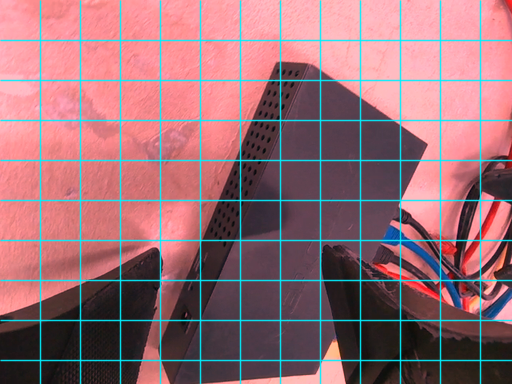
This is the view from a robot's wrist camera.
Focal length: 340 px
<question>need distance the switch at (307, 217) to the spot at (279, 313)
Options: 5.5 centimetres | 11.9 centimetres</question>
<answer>5.5 centimetres</answer>
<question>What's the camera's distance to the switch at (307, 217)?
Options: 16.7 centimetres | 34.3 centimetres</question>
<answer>16.7 centimetres</answer>
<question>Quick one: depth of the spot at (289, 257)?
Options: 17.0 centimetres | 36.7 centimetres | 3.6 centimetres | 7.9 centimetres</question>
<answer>17.0 centimetres</answer>
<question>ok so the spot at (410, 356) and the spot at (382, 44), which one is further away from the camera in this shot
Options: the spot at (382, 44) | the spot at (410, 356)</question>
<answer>the spot at (382, 44)</answer>
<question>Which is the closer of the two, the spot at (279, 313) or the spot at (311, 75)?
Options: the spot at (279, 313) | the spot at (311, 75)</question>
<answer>the spot at (311, 75)</answer>
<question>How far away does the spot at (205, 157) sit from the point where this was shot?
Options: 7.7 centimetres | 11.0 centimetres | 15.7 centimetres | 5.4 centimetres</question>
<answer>15.7 centimetres</answer>
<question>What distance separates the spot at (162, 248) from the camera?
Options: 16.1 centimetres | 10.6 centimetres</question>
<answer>16.1 centimetres</answer>
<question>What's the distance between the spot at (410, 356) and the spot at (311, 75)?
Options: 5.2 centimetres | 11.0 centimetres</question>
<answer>11.0 centimetres</answer>
